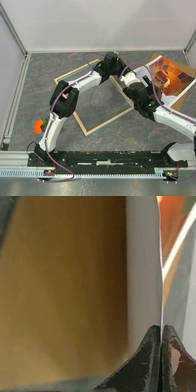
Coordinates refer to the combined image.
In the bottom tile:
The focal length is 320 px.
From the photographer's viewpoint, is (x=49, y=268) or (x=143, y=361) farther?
(x=49, y=268)

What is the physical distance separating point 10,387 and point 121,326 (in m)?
0.158

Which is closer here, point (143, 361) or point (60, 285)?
point (143, 361)

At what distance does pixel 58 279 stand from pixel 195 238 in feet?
1.212

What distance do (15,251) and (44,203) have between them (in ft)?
0.132

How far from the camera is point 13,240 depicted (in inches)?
8.73

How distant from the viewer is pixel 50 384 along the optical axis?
11.71 inches

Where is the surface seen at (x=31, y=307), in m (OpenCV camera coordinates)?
(-0.047, 0.010, 0.251)

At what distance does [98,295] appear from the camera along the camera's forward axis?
0.321 metres

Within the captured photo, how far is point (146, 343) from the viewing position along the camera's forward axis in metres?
0.113

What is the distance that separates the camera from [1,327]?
0.767ft

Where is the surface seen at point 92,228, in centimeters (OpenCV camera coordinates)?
(-0.3, -5.7, 28.5)

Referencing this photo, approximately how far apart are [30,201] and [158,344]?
0.151 m

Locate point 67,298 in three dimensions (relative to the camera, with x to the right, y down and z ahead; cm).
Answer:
(-2.4, 0.4, 28.3)

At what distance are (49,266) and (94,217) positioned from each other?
2.43 inches

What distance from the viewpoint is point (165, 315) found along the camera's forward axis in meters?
0.508

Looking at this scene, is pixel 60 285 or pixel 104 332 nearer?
pixel 60 285

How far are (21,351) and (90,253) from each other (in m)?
0.100

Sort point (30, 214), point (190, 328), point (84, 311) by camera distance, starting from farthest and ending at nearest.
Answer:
point (190, 328) → point (84, 311) → point (30, 214)

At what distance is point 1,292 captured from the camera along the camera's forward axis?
0.739ft

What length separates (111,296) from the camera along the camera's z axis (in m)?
0.344

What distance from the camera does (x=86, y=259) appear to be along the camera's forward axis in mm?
289

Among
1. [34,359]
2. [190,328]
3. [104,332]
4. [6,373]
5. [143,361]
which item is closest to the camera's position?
[143,361]
